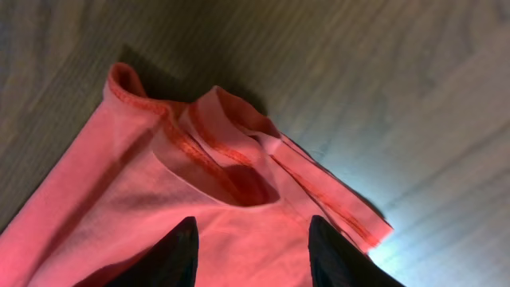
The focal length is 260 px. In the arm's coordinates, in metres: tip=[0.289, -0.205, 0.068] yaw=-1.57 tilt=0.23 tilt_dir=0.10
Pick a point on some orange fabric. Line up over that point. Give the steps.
Orange fabric: at (167, 160)
Where the gripper would land: (255, 174)
Error right in the image ≈ -0.054 m
Error up in the image ≈ 0.011 m
Image right, in the arm's axes = (cos(yaw), sin(yaw)) = (cos(-1.57), sin(-1.57)) = (0.001, -1.000)
Image up, in the arm's axes = (-sin(yaw), cos(yaw)) = (1.000, 0.001)
Move = error right × image right + error up × image up = -0.054 × (0.001, -1.000) + 0.011 × (1.000, 0.001) = (0.011, 0.054) m
New position = tip + move = (0.289, -0.205) + (0.011, 0.054) = (0.300, -0.151) m
Distance to move = √(0.011² + 0.054²) = 0.055 m
Lined up before the move (within 0.02 m)? 0.055 ≥ 0.02, so no
